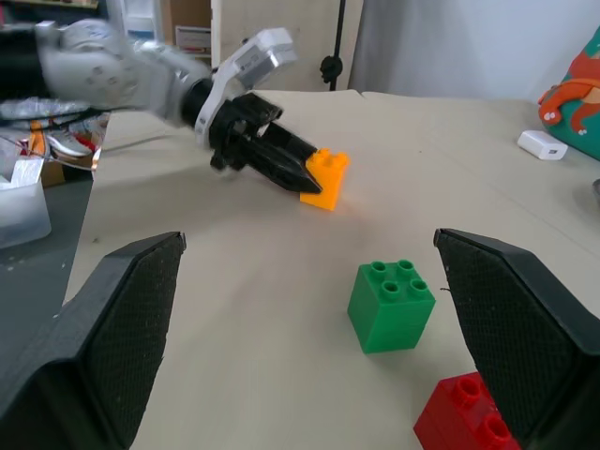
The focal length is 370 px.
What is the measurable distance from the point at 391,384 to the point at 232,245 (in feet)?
0.463

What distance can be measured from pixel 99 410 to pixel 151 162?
1.106 feet

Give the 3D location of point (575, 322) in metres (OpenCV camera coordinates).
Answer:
(0.046, 0.017, 0.061)

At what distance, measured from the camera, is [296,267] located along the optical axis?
0.256 meters

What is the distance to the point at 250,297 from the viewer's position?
229 millimetres

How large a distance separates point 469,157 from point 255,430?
426mm

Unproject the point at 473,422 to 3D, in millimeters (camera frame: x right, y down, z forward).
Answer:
(67, 74, 136)

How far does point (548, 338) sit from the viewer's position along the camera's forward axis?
0.062m

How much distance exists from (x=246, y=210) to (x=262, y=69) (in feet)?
0.366

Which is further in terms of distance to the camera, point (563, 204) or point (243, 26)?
point (243, 26)

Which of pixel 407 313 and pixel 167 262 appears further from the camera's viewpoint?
pixel 407 313

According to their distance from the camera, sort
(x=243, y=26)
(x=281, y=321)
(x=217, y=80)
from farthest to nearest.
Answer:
(x=243, y=26), (x=217, y=80), (x=281, y=321)

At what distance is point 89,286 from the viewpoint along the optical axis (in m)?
0.067

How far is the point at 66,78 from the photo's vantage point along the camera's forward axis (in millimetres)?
274

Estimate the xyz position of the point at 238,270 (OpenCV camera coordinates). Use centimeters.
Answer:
(-3.7, 3.2, 24.9)

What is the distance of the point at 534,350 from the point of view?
6.5 centimetres

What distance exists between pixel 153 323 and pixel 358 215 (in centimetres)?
26.0

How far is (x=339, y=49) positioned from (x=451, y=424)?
3.933 feet

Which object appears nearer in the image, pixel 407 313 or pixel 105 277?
pixel 105 277

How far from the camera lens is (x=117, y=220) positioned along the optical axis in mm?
283

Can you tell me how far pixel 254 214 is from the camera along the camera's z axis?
12.10 inches

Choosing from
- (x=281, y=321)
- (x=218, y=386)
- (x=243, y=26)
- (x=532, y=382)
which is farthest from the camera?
(x=243, y=26)

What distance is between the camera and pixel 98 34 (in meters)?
0.278
